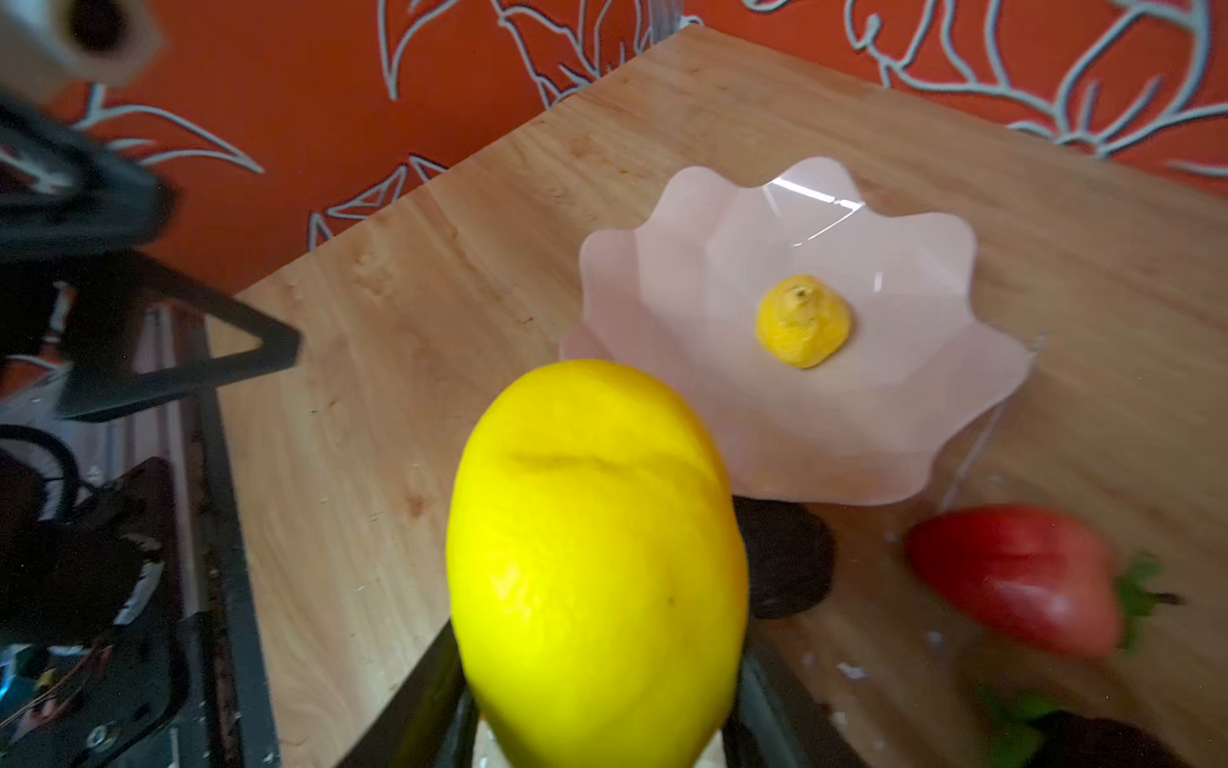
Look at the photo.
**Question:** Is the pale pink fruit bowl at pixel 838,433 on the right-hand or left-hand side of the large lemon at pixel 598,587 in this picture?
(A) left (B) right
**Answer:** (B)

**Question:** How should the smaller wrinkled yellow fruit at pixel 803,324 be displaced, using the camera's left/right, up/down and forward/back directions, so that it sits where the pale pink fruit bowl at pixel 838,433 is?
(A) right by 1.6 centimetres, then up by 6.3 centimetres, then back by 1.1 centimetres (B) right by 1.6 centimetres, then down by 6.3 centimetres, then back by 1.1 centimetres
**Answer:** (B)

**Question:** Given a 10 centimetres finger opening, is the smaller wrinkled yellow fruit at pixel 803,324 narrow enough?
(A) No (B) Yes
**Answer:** (B)

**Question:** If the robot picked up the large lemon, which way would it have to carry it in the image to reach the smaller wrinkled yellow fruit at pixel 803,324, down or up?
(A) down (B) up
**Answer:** (B)

